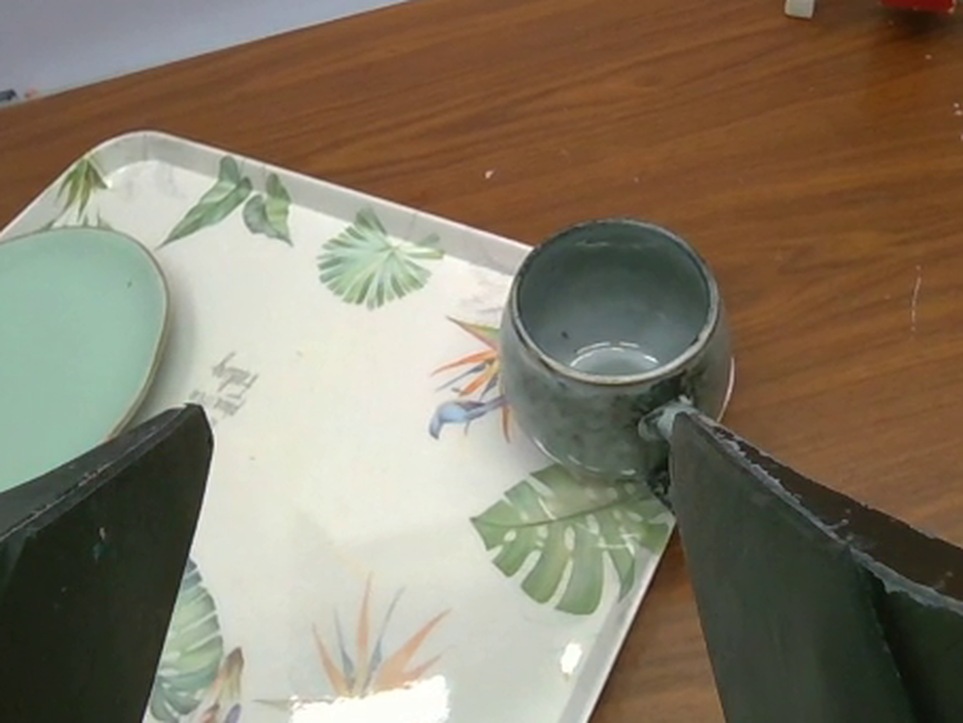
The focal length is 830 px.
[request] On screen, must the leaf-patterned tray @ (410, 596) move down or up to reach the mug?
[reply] up
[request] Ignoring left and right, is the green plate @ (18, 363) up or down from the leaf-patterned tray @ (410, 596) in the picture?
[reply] up
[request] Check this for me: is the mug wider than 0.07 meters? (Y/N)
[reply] Y
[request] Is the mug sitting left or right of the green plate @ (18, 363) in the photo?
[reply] right
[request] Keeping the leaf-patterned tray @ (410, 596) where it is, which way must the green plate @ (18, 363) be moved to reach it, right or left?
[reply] right
